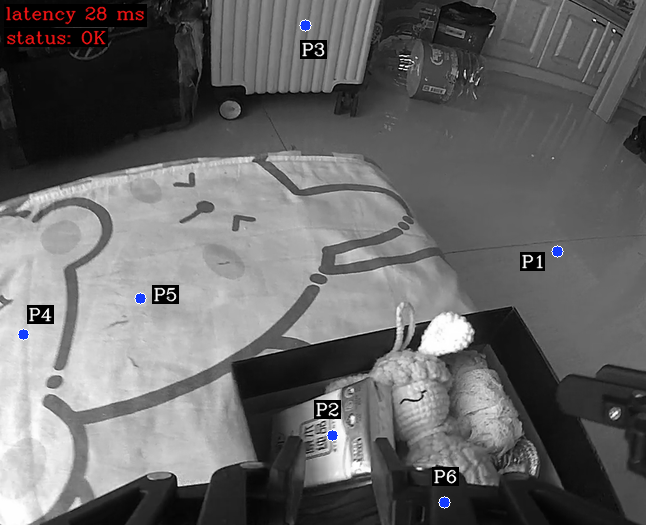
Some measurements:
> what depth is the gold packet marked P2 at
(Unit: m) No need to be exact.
0.21 metres
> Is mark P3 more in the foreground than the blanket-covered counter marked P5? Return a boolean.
False
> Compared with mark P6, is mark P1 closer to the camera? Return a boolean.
False
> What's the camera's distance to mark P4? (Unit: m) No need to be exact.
0.28 metres
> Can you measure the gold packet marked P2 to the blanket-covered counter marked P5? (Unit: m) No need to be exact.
0.20 metres
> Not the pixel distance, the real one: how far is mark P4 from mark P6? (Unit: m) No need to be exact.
0.35 metres
